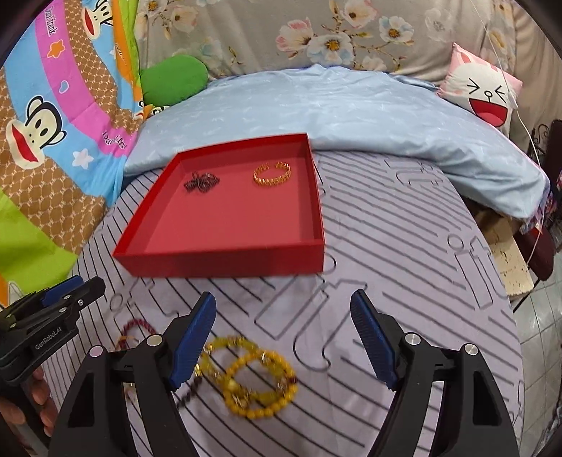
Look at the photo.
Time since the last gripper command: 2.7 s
<question>How far apart, point to point, are pixel 179,177 and the red tray seen at 224,261?</question>
<answer>0.252 metres</answer>
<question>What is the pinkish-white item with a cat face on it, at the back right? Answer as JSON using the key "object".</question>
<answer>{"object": "cushion"}</answer>
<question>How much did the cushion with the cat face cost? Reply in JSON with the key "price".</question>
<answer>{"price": "can't tell from the photo"}</answer>
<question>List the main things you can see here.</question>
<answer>Bed, red tray, beaded jewelry, blue quilt, pillows, cartoon-print cloth, black gripper</answer>
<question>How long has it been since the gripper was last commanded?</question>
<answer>2.7 s</answer>
